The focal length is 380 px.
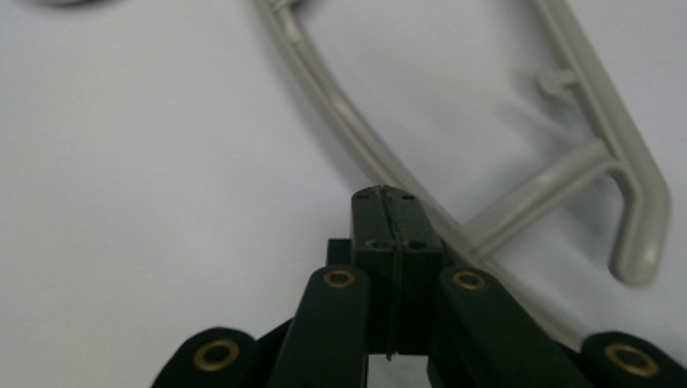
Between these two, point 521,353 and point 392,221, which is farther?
point 392,221

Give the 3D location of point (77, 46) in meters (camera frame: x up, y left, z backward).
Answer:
(0.055, 0.098, -0.138)

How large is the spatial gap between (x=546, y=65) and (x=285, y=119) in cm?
9.4

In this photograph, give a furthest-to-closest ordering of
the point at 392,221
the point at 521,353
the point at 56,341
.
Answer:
the point at 56,341 > the point at 392,221 > the point at 521,353

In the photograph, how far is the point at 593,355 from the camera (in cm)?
5.5

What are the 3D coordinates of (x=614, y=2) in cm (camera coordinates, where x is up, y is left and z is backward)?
(7.1, -10.1, -14.0)

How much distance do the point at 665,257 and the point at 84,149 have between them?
18.9 cm

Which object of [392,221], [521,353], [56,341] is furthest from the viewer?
[56,341]

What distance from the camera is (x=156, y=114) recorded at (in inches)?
5.14

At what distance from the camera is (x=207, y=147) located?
12.7cm

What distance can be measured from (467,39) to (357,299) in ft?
0.365

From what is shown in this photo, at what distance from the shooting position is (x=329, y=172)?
0.407ft

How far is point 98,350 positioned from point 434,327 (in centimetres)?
9.8

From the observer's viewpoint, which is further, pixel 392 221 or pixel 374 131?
pixel 374 131

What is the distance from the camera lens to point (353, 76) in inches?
5.24

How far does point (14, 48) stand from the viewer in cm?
13.9

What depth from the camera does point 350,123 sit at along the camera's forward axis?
12.8 cm

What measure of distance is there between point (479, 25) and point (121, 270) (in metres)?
0.148

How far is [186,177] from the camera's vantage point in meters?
0.124

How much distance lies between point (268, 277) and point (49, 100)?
3.98 inches

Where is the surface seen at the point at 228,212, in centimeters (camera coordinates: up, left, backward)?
(-0.6, 3.7, -12.1)

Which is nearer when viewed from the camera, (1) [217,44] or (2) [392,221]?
(2) [392,221]

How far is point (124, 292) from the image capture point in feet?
0.378
